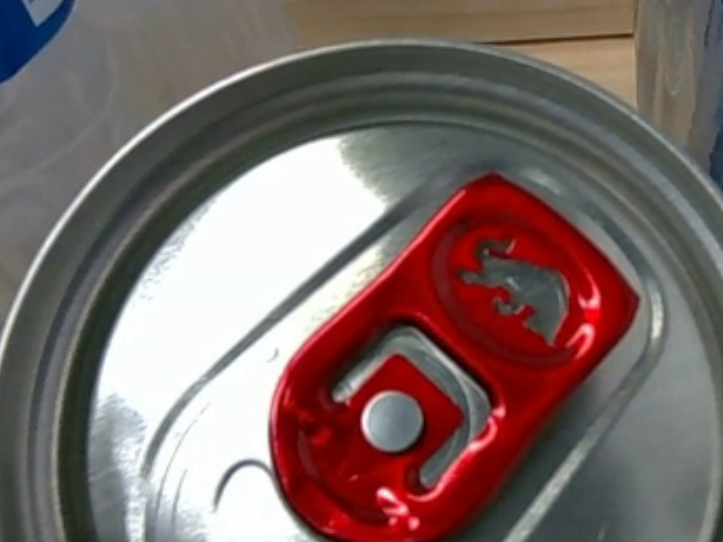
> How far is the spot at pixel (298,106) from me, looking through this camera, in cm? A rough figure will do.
~8 cm
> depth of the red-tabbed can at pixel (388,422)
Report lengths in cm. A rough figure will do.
~7 cm
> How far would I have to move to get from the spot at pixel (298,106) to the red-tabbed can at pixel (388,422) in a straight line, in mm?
~32 mm
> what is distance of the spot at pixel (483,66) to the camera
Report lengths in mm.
~76 mm
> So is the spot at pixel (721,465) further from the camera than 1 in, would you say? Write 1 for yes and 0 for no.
1
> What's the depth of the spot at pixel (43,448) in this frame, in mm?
~72 mm
